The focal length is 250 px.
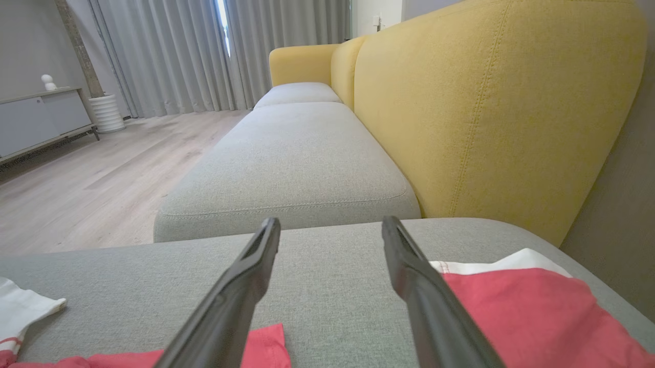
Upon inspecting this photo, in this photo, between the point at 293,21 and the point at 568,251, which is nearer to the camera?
the point at 568,251

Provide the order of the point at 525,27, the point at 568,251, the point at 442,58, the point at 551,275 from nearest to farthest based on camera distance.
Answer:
the point at 551,275 → the point at 525,27 → the point at 442,58 → the point at 568,251

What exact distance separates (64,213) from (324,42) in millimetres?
3026

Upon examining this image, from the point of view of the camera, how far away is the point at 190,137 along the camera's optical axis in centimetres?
224.0

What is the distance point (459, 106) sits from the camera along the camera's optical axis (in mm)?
416

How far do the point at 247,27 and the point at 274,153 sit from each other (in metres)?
3.103

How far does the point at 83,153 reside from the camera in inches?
80.66

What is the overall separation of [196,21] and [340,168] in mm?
3432

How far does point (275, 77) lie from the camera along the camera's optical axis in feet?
8.148

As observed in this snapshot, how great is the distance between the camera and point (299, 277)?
267 millimetres

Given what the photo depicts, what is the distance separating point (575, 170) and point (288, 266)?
1.703ft

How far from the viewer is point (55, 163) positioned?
6.076 ft

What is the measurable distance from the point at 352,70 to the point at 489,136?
1182 mm

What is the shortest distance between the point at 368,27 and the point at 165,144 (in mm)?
2006

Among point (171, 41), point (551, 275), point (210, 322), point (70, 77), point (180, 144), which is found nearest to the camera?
point (210, 322)

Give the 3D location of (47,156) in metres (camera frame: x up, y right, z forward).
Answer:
(0.410, -2.412, 2.047)

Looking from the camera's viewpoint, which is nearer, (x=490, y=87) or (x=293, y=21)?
(x=490, y=87)

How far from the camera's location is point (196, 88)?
10.482 ft

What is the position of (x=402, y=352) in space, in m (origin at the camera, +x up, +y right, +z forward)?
(-0.115, 0.058, 0.193)

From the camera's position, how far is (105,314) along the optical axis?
232 mm

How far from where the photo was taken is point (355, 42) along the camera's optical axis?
1.441 m

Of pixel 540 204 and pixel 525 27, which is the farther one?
pixel 540 204

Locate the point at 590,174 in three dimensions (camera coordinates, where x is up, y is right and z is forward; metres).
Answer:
(0.054, 0.477, 0.436)
